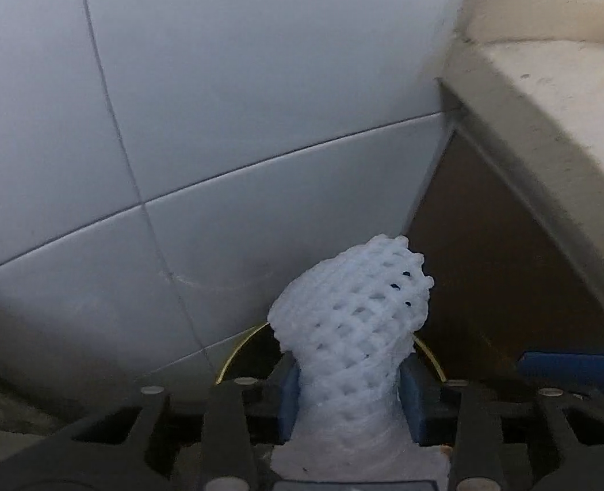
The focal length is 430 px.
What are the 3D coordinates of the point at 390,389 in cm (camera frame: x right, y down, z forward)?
(2.7, 4.5, 12.7)

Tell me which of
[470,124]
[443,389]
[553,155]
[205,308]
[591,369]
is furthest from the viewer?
[205,308]

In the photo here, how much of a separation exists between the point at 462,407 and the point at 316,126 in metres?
0.205

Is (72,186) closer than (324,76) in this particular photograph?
Yes

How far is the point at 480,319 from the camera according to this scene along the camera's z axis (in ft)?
1.187

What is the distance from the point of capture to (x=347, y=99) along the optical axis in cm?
25.0

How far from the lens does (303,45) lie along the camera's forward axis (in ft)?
0.673

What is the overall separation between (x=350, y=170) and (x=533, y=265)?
0.481 feet

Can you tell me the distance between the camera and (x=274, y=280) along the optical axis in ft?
1.239

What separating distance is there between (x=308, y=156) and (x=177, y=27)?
5.08 inches

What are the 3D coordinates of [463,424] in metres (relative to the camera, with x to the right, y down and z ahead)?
(0.031, 0.036, 0.076)

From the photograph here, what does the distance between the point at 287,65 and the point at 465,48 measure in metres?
0.113

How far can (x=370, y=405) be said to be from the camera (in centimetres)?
12.4

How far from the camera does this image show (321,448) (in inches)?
4.96

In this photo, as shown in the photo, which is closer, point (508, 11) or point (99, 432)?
point (99, 432)

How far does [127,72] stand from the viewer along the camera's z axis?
0.569ft

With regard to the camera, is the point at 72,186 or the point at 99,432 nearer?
the point at 99,432

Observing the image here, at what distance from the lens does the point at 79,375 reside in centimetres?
34.3

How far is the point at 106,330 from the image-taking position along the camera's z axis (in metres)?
0.314

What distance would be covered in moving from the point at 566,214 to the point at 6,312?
35.8cm

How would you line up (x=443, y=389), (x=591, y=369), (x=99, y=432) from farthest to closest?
(x=591, y=369) → (x=443, y=389) → (x=99, y=432)

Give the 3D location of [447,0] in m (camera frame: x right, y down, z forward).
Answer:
(0.081, -0.145, 0.213)

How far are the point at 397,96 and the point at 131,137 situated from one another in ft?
0.544
